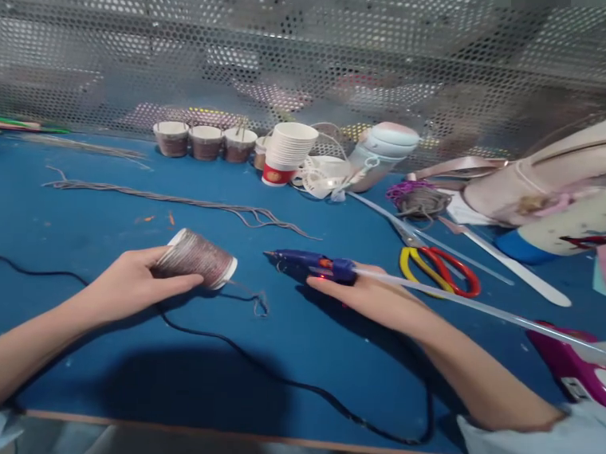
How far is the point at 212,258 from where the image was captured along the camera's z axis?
0.241m

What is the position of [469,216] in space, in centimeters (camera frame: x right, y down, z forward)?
(30.9, -3.1, 60.6)

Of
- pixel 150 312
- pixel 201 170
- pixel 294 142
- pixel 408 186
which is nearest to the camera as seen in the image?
pixel 150 312

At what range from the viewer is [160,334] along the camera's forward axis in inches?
9.55

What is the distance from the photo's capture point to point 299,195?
1.641ft

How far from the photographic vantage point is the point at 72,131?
1.389 ft

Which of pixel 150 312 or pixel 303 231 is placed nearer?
pixel 150 312

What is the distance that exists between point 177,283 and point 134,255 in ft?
0.172

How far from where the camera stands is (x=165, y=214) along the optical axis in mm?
358

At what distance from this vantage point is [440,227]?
54.9cm

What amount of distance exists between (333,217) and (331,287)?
21.0cm

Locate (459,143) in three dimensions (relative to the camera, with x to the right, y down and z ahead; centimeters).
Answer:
(38.4, -28.9, 77.6)

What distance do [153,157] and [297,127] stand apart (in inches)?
12.01

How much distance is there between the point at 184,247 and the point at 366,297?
199 millimetres

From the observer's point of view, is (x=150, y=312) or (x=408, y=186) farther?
(x=408, y=186)

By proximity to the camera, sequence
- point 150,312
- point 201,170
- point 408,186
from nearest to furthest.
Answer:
point 150,312 → point 201,170 → point 408,186

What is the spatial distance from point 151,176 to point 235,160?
18.3 centimetres

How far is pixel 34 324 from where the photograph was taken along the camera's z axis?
0.147 meters

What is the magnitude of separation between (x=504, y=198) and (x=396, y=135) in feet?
0.888

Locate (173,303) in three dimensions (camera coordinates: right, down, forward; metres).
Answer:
(-0.149, 0.122, 0.269)

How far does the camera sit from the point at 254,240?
38.0 centimetres

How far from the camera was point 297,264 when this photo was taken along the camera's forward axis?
327mm

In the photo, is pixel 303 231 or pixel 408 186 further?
pixel 408 186
